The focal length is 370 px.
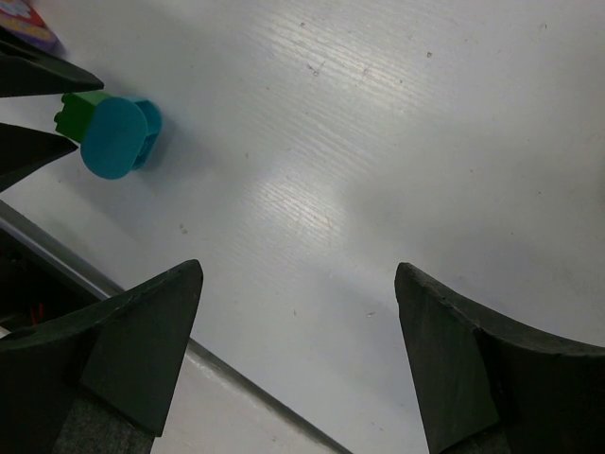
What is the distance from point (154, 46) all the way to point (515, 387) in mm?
320

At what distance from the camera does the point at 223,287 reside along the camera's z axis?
0.997ft

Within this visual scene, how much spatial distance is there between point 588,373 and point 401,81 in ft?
0.74

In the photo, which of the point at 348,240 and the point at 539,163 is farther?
the point at 348,240

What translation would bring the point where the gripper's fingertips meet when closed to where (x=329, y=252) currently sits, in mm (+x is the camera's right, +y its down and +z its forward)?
(19, 1, 123)

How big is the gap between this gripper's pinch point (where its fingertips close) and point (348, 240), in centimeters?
12.2

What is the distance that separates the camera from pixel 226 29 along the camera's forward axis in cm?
26.7

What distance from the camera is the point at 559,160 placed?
22.1cm

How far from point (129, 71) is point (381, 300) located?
267 mm

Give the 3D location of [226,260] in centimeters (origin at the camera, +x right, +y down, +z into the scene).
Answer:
(-6.7, 2.8, 29.9)

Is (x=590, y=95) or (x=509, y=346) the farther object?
(x=590, y=95)

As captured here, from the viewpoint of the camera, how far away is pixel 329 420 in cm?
29.5

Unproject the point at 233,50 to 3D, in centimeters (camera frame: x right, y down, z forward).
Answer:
(-5.5, -12.7, 26.8)

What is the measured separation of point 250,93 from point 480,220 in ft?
0.60

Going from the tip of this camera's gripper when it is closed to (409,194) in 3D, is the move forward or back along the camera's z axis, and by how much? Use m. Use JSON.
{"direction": "forward", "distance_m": 0.100}

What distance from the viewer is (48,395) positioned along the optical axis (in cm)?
6.4

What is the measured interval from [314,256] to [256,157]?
0.281 feet

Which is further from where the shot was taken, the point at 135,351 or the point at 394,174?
the point at 394,174

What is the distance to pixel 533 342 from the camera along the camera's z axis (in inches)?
2.79

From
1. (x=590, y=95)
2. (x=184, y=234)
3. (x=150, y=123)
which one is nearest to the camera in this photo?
(x=590, y=95)

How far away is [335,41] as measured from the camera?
0.25m

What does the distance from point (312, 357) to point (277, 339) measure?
0.103ft

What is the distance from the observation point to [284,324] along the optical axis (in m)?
0.29

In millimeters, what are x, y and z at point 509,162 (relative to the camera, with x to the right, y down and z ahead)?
(124, -39, 229)

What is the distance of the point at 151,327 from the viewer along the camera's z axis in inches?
4.13

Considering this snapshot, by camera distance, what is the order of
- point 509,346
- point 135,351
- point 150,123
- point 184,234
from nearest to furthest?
point 509,346
point 135,351
point 150,123
point 184,234

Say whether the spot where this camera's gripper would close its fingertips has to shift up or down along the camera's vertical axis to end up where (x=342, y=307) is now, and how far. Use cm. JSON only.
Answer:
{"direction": "down", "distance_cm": 4.3}
